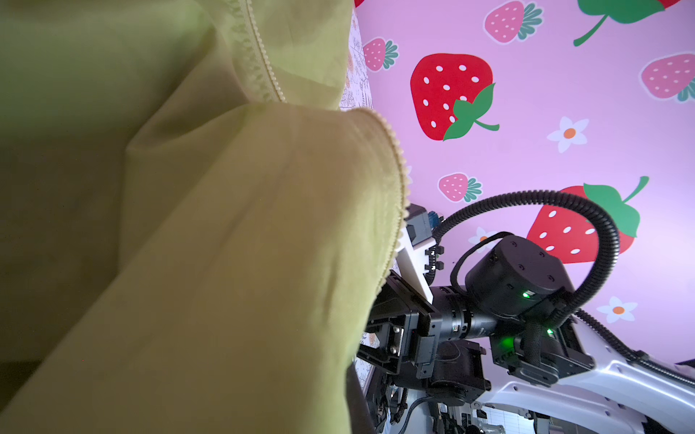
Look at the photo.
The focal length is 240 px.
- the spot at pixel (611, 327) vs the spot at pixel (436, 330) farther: The spot at pixel (611, 327).
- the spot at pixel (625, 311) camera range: 53.7cm.
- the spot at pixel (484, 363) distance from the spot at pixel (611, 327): 45.2cm.
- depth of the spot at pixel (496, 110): 53.2cm.
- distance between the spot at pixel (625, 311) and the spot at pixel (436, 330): 64.3cm.
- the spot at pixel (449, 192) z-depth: 61.7cm.
